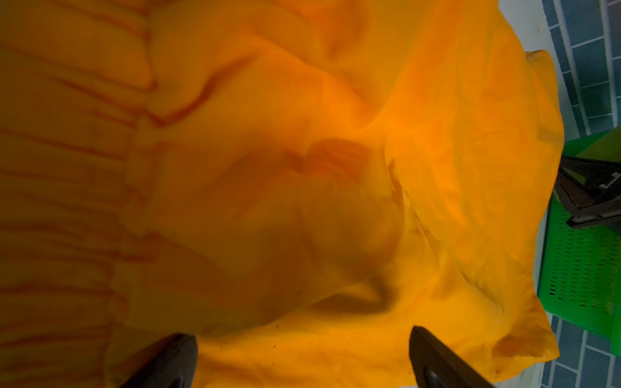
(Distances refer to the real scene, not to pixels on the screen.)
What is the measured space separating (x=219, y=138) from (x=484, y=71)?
0.192 m

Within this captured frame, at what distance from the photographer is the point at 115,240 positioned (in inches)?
3.24

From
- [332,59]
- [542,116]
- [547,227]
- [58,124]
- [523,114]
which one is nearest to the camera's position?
[58,124]

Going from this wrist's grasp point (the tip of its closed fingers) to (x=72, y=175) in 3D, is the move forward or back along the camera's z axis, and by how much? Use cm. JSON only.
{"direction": "back", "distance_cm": 2.3}

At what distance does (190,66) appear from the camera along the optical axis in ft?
0.251

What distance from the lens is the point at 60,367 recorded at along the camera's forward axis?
0.073 m

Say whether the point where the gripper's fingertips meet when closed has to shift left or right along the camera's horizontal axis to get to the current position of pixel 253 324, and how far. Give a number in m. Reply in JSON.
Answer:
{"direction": "left", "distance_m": 0.023}

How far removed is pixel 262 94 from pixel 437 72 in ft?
0.347

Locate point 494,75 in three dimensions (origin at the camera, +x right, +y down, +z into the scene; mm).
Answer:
(148, -97, 168)

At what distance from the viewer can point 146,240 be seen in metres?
0.087

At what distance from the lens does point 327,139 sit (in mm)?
105

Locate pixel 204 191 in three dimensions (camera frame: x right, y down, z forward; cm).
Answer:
(-4.1, -0.7, 9.0)

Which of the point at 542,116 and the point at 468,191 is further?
the point at 542,116

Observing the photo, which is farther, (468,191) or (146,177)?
(468,191)

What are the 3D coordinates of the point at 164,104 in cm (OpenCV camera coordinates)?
(-4.9, -3.5, 7.7)

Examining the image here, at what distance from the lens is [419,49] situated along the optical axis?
0.376ft

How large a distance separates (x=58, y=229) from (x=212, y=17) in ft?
0.278

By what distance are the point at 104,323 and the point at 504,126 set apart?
292mm

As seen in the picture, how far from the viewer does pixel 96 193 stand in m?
0.076

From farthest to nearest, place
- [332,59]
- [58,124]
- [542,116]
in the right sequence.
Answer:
[542,116] → [332,59] → [58,124]

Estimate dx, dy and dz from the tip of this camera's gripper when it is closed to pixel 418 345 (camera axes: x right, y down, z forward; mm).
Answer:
(46, -1, -9)

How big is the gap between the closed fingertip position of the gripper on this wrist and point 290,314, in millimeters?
23

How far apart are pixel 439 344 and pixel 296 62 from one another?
0.116 m

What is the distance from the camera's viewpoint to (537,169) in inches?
9.39

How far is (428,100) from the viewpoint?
0.128 metres

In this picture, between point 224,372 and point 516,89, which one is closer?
point 224,372
